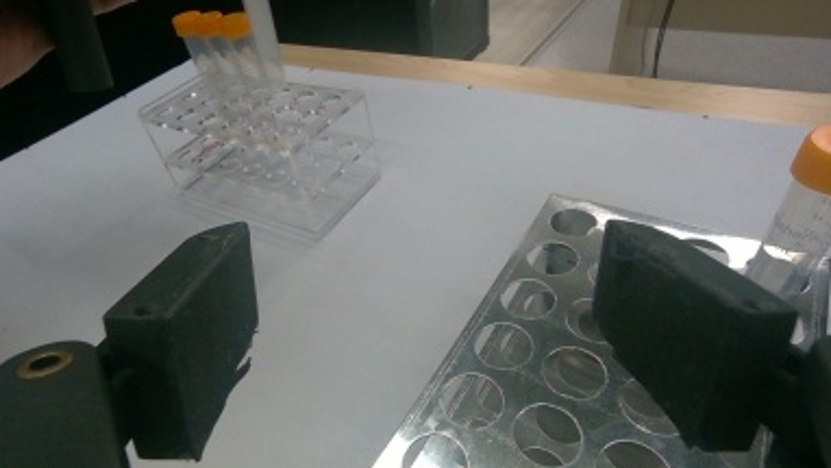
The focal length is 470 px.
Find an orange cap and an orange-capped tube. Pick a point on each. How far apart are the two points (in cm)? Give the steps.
Orange cap: at (823, 166), depth ≈ 12.8 cm
Orange-capped tube: at (816, 207), depth ≈ 13.6 cm
Gap in the image plane ≈ 1.2 cm
Depth gap = 13.6 − 12.8 = 0.8 cm
Total distance = √(gap in the image plane² + depth gap²) = √(1.2² + 0.8²) = 1.4 cm
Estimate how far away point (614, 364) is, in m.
0.148
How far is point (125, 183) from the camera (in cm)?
41.9
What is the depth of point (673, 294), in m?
0.080
